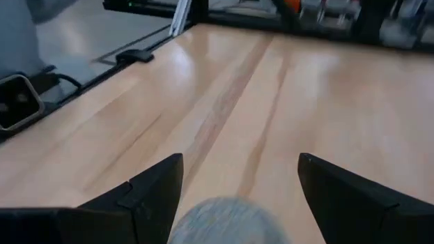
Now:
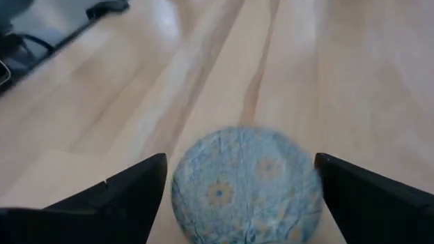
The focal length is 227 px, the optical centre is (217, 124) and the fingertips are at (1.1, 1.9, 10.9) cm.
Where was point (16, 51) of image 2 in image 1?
[51, 87]
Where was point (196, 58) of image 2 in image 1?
[208, 115]
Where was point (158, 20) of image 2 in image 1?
[178, 74]
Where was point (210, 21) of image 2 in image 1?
[223, 82]
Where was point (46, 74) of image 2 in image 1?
[72, 111]
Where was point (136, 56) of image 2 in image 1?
[155, 106]
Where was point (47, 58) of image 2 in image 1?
[76, 96]
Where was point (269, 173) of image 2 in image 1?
out of view
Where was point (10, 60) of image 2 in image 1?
[45, 94]
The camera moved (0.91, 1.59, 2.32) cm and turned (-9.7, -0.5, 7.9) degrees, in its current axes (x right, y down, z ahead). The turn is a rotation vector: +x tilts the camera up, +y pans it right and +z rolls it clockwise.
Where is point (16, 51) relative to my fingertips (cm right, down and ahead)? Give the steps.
Match in image 1: (51, 87)
Lens distortion: small
With the camera's turn undone = (51, 87) rotated by (9.7, 0.5, -7.9) degrees = (42, 71)
Shift in x = 42 - 16 = 26 px
Pixels from centre = 42 - 217 = -175 px
Depth = (focal length * move right - pixels from centre * move ahead) / shift = (227 * 0.91 - (-175) * 2.32) / 26 = (206.57 - (-406)) / 26 = 612.57 / 26 = 23.6 cm
Right of the camera ~ -21.2 cm
Down from the camera ~ -7.7 cm
Offset = (right, down, depth) - fingertips = (-21.2, -7.7, 23.6) - (1.1, 1.9, 10.9) = (-22.3, -9.6, 12.7) cm
Between the fingers? no
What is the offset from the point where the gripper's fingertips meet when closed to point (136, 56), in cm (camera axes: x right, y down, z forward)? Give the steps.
Match in image 1: (155, 106)
Lens distortion: small
With the camera's turn undone = (155, 106) rotated by (9.7, 0.5, -7.9) degrees = (151, 76)
Shift in y = 76 - 56 = 20 px
Pixels from centre = 76 - 124 = -48 px
Depth = (focal length * move down - pixels from centre * move ahead) / shift = (227 * 1.59 - (-48) * 2.32) / 20 = (360.93 - (-111.36)) / 20 = 472.29 / 20 = 23.6 cm
Right of the camera = (x - centre x) * depth / focal length = (136 - 217) * 23.6 / 227 = -8.4 cm
Down from the camera = (y - centre y) * depth / focal length = (56 - 124) * 23.6 / 227 = -7.1 cm
Offset = (right, down, depth) - fingertips = (-8.4, -7.1, 23.6) - (1.1, 1.9, 10.9) = (-9.5, -9.0, 12.7) cm
Between the fingers? no
